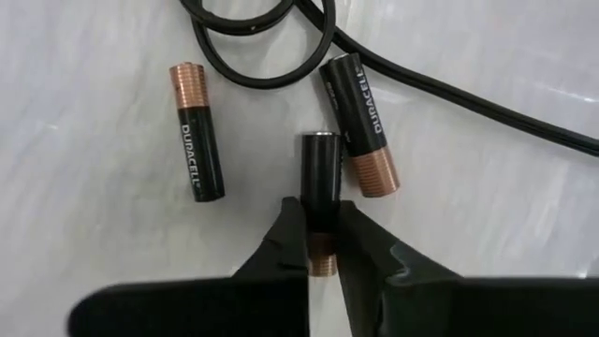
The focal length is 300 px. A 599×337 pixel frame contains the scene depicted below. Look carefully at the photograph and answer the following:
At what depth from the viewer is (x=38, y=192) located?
0.097 m

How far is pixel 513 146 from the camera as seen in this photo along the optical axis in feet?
0.410

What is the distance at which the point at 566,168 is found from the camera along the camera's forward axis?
131mm

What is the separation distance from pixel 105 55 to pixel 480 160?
0.142 m

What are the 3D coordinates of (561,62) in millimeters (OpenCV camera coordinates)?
(107, -43, 123)

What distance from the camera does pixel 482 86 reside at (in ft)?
0.387

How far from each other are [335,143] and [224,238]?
0.052 metres

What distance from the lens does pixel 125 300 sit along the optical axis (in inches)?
1.35

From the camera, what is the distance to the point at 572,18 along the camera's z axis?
0.400 feet

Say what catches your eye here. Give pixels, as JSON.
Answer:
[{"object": "black cable", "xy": [449, 89]}]

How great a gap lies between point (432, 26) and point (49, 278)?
0.527ft

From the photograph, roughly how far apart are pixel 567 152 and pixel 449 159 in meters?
0.057

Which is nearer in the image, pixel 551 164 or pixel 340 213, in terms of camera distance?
pixel 340 213

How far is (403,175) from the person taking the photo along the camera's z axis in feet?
0.385

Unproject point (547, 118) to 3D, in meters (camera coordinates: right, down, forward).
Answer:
(0.104, -0.021, 0.125)

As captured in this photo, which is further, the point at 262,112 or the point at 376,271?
the point at 262,112

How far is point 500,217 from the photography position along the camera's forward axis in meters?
0.128

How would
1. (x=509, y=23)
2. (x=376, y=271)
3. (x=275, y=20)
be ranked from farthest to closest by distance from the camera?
(x=509, y=23) > (x=275, y=20) > (x=376, y=271)
